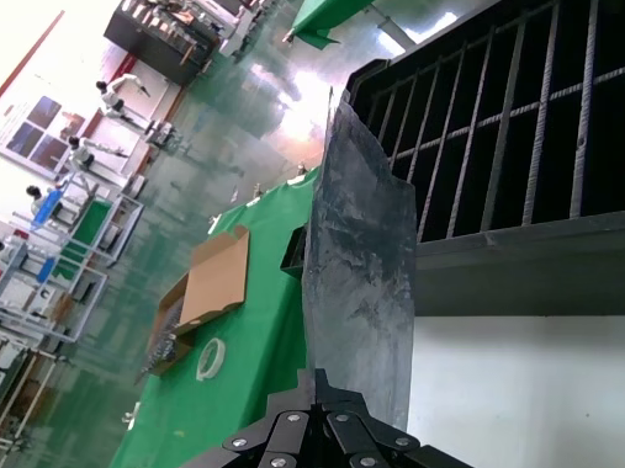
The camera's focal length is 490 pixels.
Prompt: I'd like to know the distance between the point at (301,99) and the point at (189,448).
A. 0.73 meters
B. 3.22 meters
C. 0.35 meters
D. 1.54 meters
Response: B.

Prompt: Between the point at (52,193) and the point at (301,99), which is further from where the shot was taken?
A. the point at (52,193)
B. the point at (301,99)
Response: A.

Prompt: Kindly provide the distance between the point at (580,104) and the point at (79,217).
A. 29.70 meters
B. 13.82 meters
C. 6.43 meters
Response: C.

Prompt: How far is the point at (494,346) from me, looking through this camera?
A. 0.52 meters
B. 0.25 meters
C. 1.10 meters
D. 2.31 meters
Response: A.

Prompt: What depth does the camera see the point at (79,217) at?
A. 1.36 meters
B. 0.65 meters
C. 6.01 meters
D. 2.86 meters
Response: C.

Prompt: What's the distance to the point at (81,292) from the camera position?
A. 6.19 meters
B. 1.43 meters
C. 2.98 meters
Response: A.

